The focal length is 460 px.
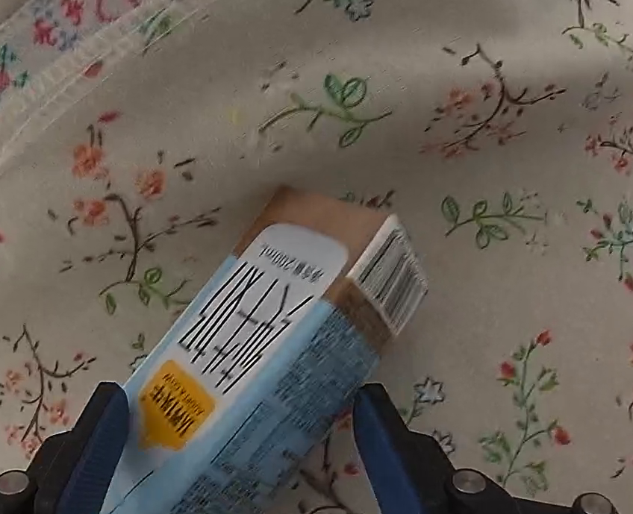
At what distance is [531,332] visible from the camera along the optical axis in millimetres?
149

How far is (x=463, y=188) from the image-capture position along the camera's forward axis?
170mm

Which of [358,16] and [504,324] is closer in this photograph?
[358,16]

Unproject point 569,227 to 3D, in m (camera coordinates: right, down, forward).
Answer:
(0.104, -0.012, 0.166)

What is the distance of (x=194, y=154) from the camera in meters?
0.122

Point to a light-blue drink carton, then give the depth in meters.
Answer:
(257, 368), 0.101 meters

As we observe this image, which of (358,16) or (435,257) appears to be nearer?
(358,16)

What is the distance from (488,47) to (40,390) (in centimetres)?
21.0

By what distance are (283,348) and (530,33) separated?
12.9 cm

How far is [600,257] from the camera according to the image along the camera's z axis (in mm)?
159

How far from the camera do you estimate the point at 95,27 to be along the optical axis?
10.1 cm

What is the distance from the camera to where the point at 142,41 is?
0.104m

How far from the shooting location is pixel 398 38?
120mm

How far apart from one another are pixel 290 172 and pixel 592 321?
4.79 inches

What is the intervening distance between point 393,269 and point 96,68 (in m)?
0.094

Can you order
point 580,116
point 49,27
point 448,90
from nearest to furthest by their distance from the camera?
point 49,27 < point 448,90 < point 580,116

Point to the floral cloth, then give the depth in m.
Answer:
[481, 189], 0.171 m

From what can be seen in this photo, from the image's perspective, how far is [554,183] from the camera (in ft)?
0.560

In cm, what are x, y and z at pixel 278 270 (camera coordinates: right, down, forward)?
(-1.0, 0.3, 11.6)
